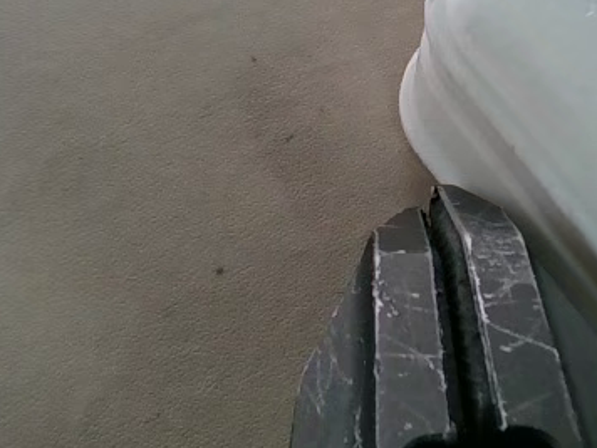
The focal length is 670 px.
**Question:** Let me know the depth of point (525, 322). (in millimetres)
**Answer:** 65 mm

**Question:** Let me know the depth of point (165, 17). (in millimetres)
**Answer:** 123 mm

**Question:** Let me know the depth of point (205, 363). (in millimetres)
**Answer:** 100 mm

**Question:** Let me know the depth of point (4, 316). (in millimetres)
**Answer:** 104 mm

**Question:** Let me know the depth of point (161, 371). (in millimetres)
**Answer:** 100 mm

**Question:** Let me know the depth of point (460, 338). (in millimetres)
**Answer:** 66 mm

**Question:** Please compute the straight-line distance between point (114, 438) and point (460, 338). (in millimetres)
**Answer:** 55 mm

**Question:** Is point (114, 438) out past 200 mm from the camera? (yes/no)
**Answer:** no

